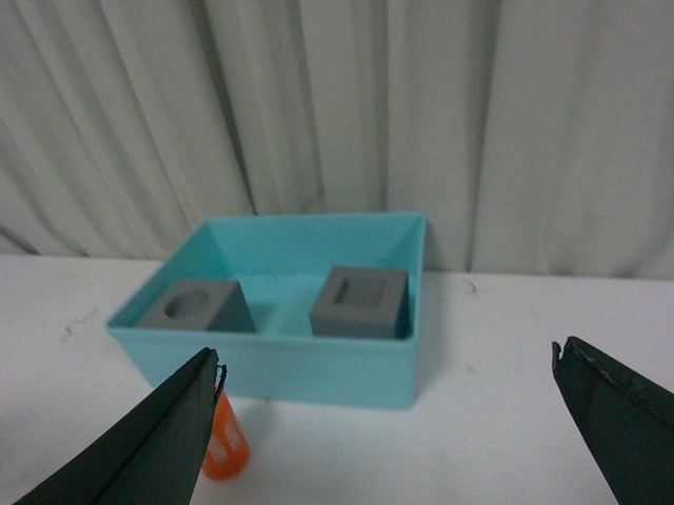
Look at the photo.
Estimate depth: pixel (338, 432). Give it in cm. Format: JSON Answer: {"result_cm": 40.7}
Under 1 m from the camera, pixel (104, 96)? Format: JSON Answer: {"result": true}
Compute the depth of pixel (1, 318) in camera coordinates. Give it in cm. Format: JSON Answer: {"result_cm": 65.7}
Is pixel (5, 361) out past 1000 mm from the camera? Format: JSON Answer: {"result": false}
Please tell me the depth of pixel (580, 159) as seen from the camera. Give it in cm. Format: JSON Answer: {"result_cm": 46.1}
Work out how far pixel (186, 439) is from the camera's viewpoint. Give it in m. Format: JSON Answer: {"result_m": 0.083}
